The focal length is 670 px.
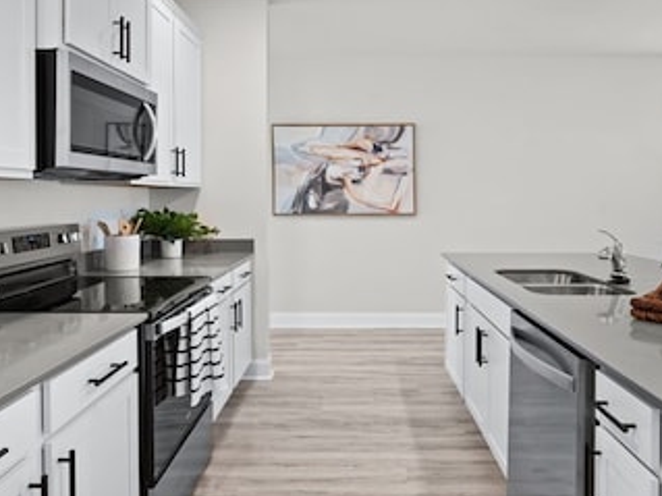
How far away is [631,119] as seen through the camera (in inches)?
233

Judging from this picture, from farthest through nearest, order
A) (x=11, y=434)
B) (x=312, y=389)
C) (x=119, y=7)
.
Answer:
(x=312, y=389) > (x=119, y=7) > (x=11, y=434)

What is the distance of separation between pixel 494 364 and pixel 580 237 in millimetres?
3715

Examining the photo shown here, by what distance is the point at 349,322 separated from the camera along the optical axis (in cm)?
606

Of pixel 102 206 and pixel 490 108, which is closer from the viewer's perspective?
pixel 102 206

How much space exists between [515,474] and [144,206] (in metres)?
2.72

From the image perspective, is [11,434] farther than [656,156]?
No

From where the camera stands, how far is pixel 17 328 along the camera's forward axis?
1.79 m

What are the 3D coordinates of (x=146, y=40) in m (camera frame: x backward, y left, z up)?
(-2.76, 0.77, 0.87)

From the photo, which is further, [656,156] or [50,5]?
[656,156]

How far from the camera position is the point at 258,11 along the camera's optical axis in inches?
162

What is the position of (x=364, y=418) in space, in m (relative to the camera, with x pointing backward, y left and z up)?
(-3.56, -0.18, -0.88)

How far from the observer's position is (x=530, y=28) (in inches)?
191

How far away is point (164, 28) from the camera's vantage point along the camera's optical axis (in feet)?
11.1

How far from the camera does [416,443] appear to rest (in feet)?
10.5

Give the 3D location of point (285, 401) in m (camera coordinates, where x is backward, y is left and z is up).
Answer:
(-3.86, 0.25, -0.86)

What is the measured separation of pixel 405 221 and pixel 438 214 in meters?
0.31

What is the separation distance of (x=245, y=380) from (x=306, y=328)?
70.0 inches

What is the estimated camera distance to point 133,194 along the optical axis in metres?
3.95

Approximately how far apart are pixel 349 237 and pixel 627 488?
4.74m

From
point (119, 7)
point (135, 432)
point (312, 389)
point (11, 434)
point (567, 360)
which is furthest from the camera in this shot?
point (312, 389)

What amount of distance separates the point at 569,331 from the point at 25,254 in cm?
198

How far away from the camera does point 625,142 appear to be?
19.5ft
